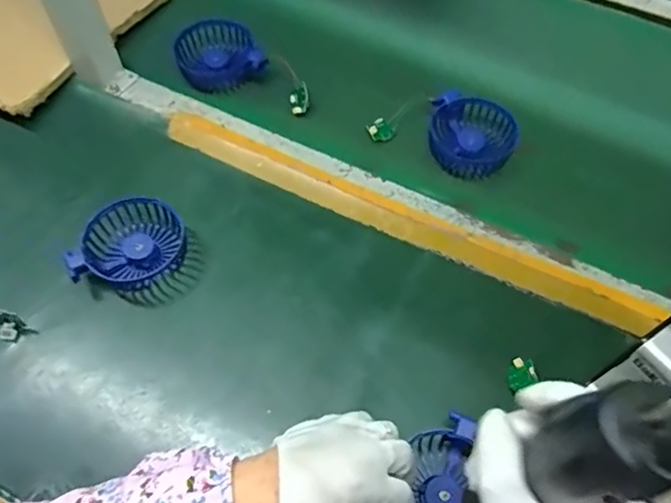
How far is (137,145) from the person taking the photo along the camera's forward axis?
0.586 m

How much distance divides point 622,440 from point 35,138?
605 millimetres

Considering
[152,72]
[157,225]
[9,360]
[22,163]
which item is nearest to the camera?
[9,360]

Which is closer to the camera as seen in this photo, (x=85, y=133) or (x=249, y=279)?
(x=249, y=279)

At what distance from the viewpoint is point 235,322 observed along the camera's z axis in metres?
0.485

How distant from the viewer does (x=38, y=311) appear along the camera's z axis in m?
0.482

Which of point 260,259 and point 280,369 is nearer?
point 280,369

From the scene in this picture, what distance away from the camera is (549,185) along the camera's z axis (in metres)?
0.584

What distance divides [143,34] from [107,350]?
0.412 m

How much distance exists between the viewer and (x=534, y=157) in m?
0.596

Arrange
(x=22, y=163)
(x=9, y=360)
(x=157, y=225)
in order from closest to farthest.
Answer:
1. (x=9, y=360)
2. (x=157, y=225)
3. (x=22, y=163)

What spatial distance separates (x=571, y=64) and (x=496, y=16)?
0.380ft

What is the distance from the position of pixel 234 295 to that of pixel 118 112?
256 millimetres

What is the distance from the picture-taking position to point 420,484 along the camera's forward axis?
0.399m

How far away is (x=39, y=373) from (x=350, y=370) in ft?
0.853

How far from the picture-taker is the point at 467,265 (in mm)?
508

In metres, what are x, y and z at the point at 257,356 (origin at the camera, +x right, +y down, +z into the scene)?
(-0.068, 0.092, 0.471)

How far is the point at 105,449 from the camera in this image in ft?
1.388

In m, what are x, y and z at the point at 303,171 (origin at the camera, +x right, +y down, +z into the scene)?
(-0.032, -0.079, 0.569)

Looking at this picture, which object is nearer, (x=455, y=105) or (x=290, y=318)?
(x=290, y=318)

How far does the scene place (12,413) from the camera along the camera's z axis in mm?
436

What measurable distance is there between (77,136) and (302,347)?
0.334m

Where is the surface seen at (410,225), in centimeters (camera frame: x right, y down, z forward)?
(7.2, -2.3, 53.8)
